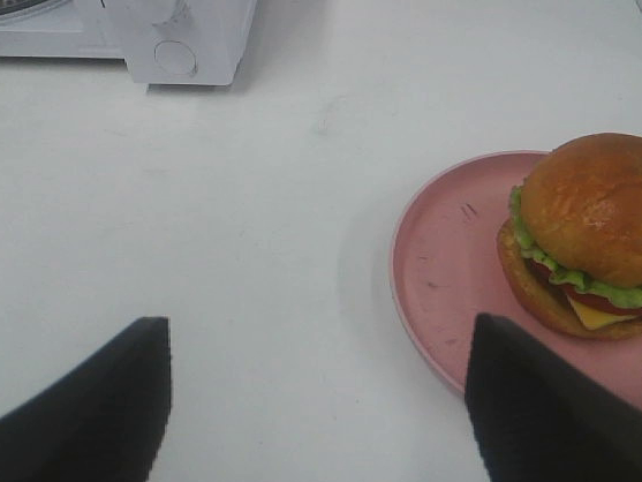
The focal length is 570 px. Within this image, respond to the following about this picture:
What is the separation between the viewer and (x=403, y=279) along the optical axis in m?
0.384

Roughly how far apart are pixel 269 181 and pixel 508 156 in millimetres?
183

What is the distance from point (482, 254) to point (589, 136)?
109mm

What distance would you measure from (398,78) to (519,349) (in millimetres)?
459

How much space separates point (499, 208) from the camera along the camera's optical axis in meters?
0.419

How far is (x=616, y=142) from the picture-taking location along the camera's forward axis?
0.306m

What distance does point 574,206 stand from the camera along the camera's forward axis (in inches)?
11.65

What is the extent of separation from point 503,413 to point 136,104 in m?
0.484

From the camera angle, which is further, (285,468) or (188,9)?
(188,9)

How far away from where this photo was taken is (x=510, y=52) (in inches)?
21.44

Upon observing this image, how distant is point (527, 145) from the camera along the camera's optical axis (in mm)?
467

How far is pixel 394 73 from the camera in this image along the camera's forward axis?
53.1 centimetres

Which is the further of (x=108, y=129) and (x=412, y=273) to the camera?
(x=108, y=129)

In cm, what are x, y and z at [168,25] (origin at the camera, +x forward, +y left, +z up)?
(44.7, 12.0, 17.0)

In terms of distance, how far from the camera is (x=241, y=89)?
0.527 m

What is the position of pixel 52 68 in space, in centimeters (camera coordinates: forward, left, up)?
(55.2, 26.0, 16.7)

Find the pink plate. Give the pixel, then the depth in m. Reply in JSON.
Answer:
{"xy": [444, 266], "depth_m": 0.391}

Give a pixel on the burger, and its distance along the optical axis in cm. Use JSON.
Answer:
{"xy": [599, 232], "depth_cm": 28.9}

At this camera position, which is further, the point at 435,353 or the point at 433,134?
the point at 433,134
